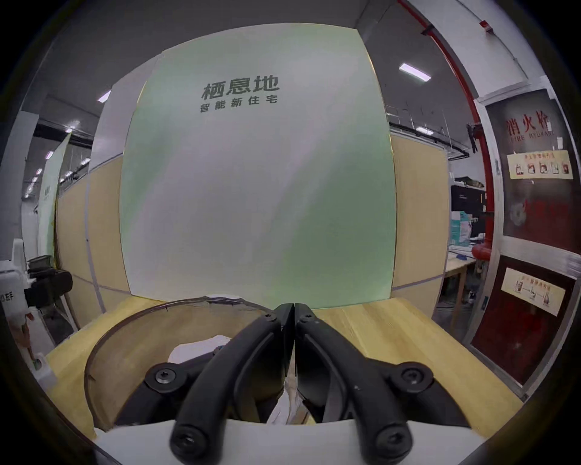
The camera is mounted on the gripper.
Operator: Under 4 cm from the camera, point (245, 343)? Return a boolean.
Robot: false
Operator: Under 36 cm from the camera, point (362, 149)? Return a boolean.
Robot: false
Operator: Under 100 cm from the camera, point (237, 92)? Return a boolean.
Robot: true
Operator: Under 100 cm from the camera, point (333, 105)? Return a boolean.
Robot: true
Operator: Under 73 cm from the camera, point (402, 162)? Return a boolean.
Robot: true
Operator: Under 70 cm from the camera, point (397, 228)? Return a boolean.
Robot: true
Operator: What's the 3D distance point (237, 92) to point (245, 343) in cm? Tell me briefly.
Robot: Point (237, 92) and point (245, 343) are 73 cm apart.
